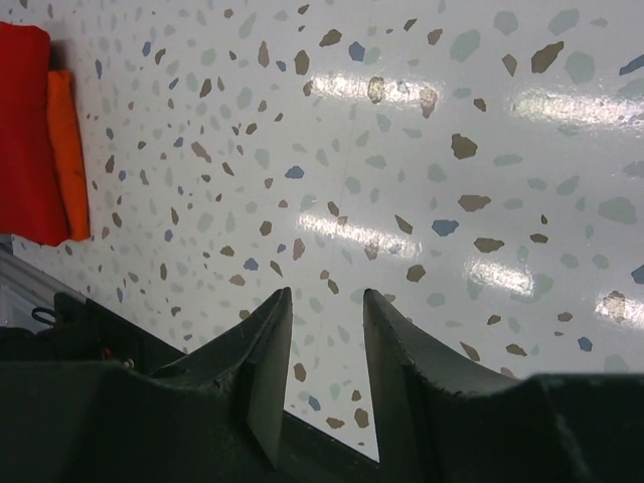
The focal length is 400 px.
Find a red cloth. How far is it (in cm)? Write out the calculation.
Location: (32, 211)
Edges: (34, 27), (34, 240)
Apparent size = 240 − 27 = 213 px
Real size ≈ 24.5 cm
Distance = focal length × real size ÷ apparent size = 400 × 24.5 ÷ 213 = 46.0 cm
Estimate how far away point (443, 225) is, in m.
0.285
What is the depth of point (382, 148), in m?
0.297
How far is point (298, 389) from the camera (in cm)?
38.2
